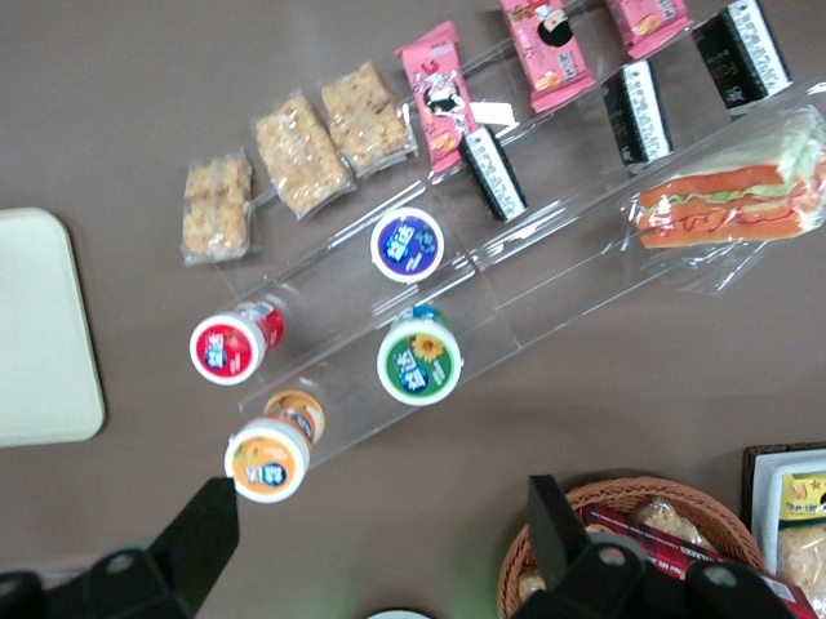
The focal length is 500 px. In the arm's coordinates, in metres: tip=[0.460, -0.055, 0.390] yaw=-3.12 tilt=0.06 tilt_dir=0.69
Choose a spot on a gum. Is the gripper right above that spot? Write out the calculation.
Gum: pixel (418, 361)
Going straight down, the gripper lands at: (416, 350)
Gap right in the image: about 0.002 m
Gap up in the image: about -0.007 m
Image right, in the arm's axes = (cos(yaw), sin(yaw)) = (cos(-3.12), sin(-3.12)) = (-1.000, -0.022)
Image up, in the arm's axes = (-sin(yaw), cos(yaw)) = (0.022, -1.000)
Move = gap right * image right + gap up * image up = 0.002 * (-1.000, -0.022) + (-0.007) * (0.022, -1.000) = (-0.002, 0.007) m
Goal = tip + move = (0.460, -0.055) + (-0.002, 0.007) = (0.458, -0.048) m
Distance to move = sqrt((-0.002)^2 + 0.007^2) = 0.007 m
Lined up (within 0.02 m)? 0.007 < 0.02, so yes
